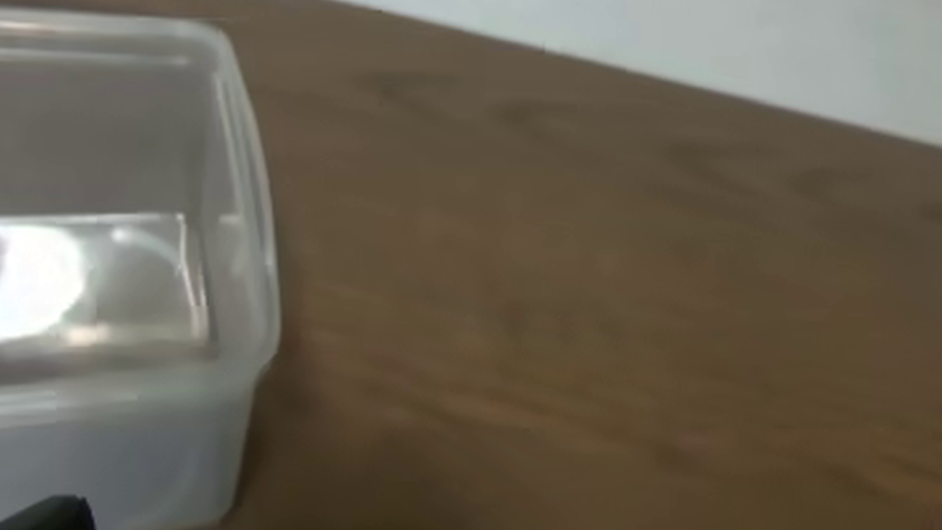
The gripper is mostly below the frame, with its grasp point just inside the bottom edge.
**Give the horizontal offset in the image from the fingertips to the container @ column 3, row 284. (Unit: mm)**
220 mm to the left.

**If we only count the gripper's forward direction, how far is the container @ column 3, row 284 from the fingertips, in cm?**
21.7 cm.

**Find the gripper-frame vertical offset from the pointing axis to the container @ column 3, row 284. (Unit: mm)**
91 mm down.

